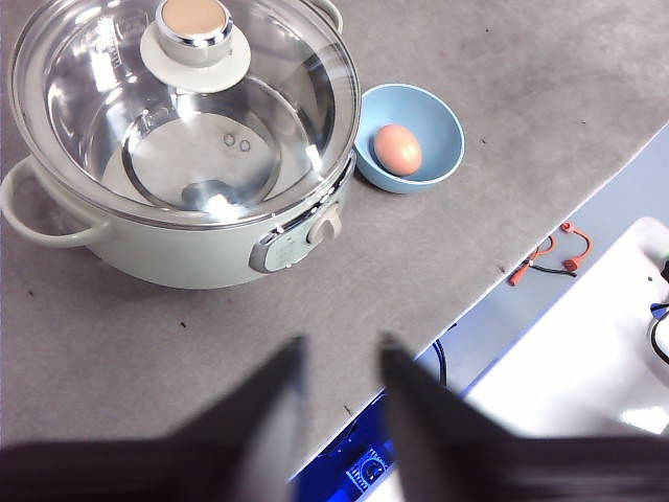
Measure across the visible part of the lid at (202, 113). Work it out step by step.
Actual span ≈ 23.4 cm
Edge pixels: (15, 113), (359, 113)
Span in the image = 359 − 15 = 344 px
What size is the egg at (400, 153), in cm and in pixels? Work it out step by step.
Actual span ≈ 5.5 cm
Edge pixels: (386, 125), (410, 174)
Span in the image = √((410 − 386)² + (174 − 125)²) = 55 px
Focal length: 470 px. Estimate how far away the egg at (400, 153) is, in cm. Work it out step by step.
Depth = focal length × actual span ÷ span in the image = 470 × 5.5 ÷ 55 = 47.0 cm
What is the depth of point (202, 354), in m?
0.398
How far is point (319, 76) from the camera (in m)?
0.399
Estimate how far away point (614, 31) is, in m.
0.682
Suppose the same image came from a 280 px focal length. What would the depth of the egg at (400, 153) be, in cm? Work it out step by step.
Depth = focal length × actual span ÷ span in the image = 280 × 5.5 ÷ 55 = 28.0 cm
